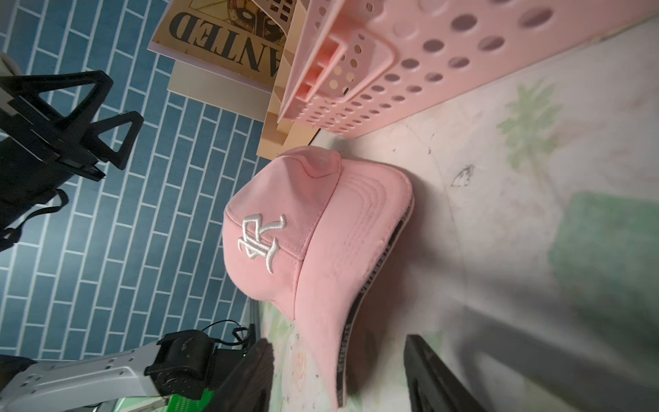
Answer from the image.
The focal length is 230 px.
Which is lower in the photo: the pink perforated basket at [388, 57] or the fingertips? The fingertips.
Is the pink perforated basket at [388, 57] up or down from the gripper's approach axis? up
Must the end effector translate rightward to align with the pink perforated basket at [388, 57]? Yes.
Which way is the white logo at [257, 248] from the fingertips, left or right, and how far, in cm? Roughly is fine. left 6
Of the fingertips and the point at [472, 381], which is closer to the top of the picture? The fingertips.
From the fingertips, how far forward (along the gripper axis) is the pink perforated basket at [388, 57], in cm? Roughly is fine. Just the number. 6
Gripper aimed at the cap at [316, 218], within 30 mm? Yes.
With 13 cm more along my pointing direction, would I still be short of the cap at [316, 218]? No.
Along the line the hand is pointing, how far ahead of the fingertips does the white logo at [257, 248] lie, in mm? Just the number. 91
